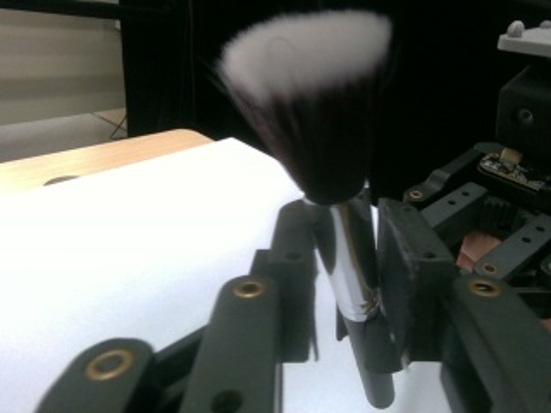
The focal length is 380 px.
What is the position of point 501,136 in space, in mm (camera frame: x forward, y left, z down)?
(156, -100, -31)

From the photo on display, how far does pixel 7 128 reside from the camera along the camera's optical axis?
1579 mm

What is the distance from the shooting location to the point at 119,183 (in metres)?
0.436

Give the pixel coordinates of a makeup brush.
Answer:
(322, 129)

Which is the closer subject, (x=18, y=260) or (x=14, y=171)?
(x=18, y=260)

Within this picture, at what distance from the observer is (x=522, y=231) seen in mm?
130

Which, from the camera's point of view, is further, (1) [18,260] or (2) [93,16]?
(2) [93,16]

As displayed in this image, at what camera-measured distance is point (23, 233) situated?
33.8 centimetres

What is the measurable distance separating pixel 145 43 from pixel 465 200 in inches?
51.67

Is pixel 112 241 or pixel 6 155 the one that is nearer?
pixel 112 241

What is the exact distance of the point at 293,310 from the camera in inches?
3.03

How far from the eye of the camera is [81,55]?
153.6 centimetres

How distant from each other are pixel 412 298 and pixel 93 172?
0.479 meters

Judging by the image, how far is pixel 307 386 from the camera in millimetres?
257

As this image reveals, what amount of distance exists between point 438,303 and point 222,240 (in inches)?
12.70

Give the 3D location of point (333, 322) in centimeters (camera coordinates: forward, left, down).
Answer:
(31.1, -4.9, 9.8)

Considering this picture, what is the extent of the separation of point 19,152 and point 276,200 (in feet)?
5.211

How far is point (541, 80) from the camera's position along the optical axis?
5.30 inches
